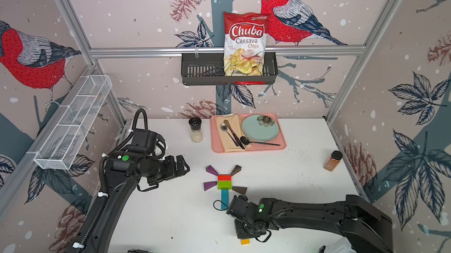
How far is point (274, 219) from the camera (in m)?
0.567
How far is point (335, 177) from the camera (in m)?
1.001
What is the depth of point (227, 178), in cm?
97.1
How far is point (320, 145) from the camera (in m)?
1.120
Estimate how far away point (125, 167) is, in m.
0.492
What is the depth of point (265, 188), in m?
0.959
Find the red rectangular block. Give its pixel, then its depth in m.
(220, 177), 0.966 m
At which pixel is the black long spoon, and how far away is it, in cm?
(244, 140), 110.8 cm
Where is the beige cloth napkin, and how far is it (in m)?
(228, 144), 1.106 m
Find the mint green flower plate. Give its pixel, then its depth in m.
(255, 127), 1.174 m
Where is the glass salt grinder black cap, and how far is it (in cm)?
(196, 136), 110.6 cm
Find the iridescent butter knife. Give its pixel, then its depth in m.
(241, 145), 1.106 m
